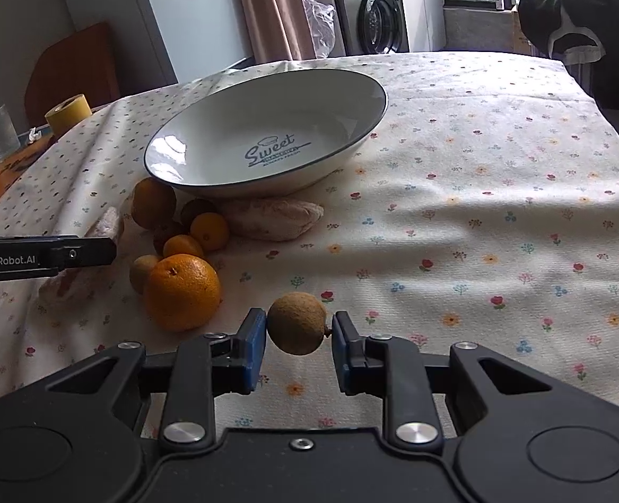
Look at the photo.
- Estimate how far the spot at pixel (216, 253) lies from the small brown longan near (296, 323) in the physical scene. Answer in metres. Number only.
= 0.133
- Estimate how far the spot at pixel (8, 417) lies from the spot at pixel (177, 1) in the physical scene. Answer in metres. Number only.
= 1.197
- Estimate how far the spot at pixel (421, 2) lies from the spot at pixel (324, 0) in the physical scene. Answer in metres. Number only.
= 0.985
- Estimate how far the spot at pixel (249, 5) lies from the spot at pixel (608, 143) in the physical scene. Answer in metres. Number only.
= 1.198
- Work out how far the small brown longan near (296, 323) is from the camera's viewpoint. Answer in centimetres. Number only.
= 13.8
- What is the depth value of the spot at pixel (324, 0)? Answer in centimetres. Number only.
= 142.2
